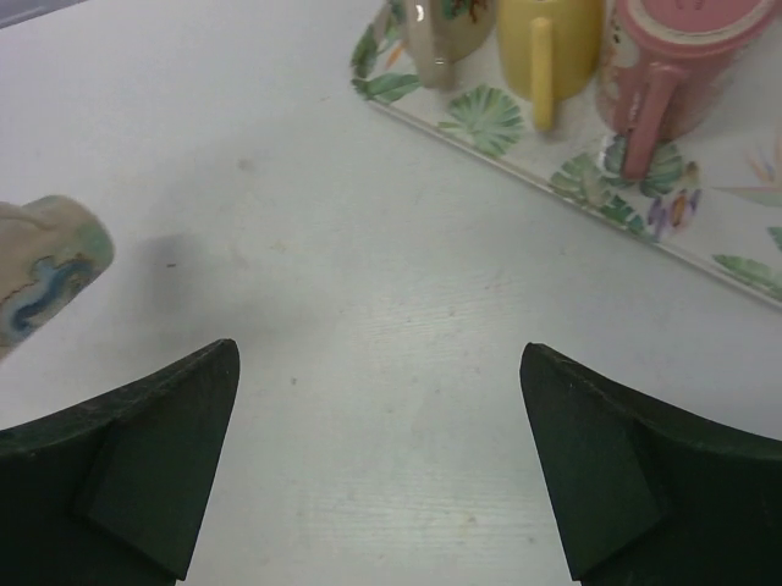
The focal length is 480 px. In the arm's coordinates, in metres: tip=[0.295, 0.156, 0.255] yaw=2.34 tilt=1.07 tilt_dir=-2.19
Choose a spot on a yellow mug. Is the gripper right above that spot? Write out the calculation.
Yellow mug: at (550, 37)
Going straight down, the gripper lands at: (480, 365)
Gap right in the picture ≈ 0.064 m
Gap up in the picture ≈ 0.215 m
Picture right, in the arm's axes = (cos(yaw), sin(yaw)) = (cos(2.34), sin(2.34)) = (-0.696, 0.718)
Picture up, in the arm's axes = (-sin(yaw), cos(yaw)) = (-0.718, -0.696)
Move = gap right · picture right + gap up · picture up = 0.064 · (-0.696, 0.718) + 0.215 · (-0.718, -0.696) = (-0.199, -0.104) m
Target = tip + move = (0.295, 0.156) + (-0.199, -0.104) = (0.096, 0.052) m
Distance to move = √((-0.199)² + (-0.104)²) = 0.225 m
Lined up (within 0.02 m)? 0.225 ≥ 0.02, so no
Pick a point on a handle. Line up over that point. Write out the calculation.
Handle: at (666, 78)
Going straight down, the gripper lands at: (480, 365)
Gap right in the picture ≈ 0.126 m
Gap up in the picture ≈ 0.165 m
Picture right, in the arm's axes = (cos(yaw), sin(yaw)) = (cos(2.34), sin(2.34)) = (-0.696, 0.718)
Picture up, in the arm's axes = (-sin(yaw), cos(yaw)) = (-0.718, -0.696)
Move = gap right · picture right + gap up · picture up = 0.126 · (-0.696, 0.718) + 0.165 · (-0.718, -0.696) = (-0.206, -0.024) m
Target = tip + move = (0.295, 0.156) + (-0.206, -0.024) = (0.089, 0.132) m
Distance to move = √((-0.206)² + (-0.024)²) = 0.207 m
Already lined up (within 0.02 m)? 0.207 ≥ 0.02, so no
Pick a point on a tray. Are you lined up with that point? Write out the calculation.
Tray: at (706, 204)
Going straight down, the gripper lands at: (480, 365)
Gap right in the picture ≈ 0.170 m
Gap up in the picture ≈ 0.118 m
Picture right, in the arm's axes = (cos(yaw), sin(yaw)) = (cos(2.34), sin(2.34)) = (-0.696, 0.718)
Picture up, in the arm's axes = (-sin(yaw), cos(yaw)) = (-0.718, -0.696)
Move = gap right · picture right + gap up · picture up = 0.170 · (-0.696, 0.718) + 0.118 · (-0.718, -0.696) = (-0.203, 0.040) m
Target = tip + move = (0.295, 0.156) + (-0.203, 0.040) = (0.092, 0.196) m
Distance to move = √((-0.203)² + 0.040²) = 0.207 m
Lined up (within 0.02 m)? 0.207 ≥ 0.02, so no
